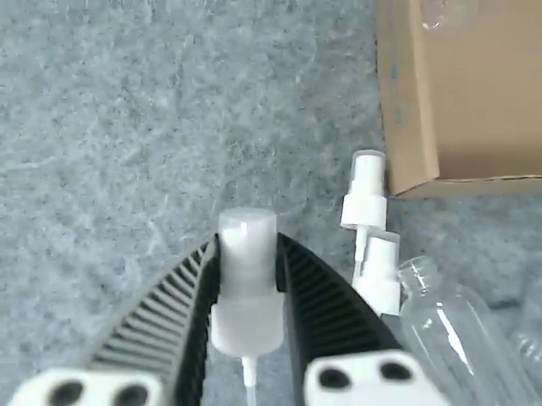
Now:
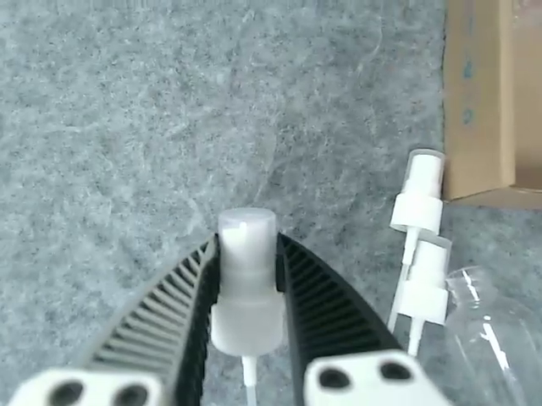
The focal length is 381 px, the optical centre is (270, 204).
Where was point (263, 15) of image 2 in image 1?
[203, 38]
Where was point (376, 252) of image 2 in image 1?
[331, 252]
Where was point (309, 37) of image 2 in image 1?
[248, 54]
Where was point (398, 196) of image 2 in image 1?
[345, 197]
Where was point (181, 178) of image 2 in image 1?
[139, 202]
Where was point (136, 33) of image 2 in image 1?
[83, 67]
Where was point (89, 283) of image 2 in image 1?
[59, 312]
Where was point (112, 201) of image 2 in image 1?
[73, 231]
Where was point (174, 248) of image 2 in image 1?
[136, 269]
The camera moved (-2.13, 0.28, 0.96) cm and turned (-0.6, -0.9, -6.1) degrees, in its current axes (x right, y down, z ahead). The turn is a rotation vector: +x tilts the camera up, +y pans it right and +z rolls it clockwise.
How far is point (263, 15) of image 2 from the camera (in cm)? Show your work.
Same point in image 1: (203, 38)
Lens distortion: small
With the camera's turn undone = (203, 38) rotated by (0.6, 0.9, 6.1) degrees = (227, 28)
Shift in x = 227 - 263 = -36 px
Pixels from centre = 227 - 270 = -43 px
Depth = (focal length × move right - pixels from centre × move ahead) / shift = (381 × (-2.13) - (-43) × 0.96) / (-36) = (-811.53 - (-41.28)) / (-36) = -770.25 / (-36) = 21.4 cm
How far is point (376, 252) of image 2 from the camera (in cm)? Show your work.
Same point in image 1: (331, 252)
Lens distortion: small
With the camera's turn undone = (331, 252) rotated by (0.6, 0.9, 6.1) degrees = (332, 255)
Shift in x = 332 - 376 = -44 px
Pixels from centre = 332 - 270 = 62 px
Depth = (focal length × move right - pixels from centre × move ahead) / shift = (381 × (-2.13) - 62 × 0.96) / (-44) = (-811.53 - 59.52) / (-44) = -871.05 / (-44) = 19.8 cm
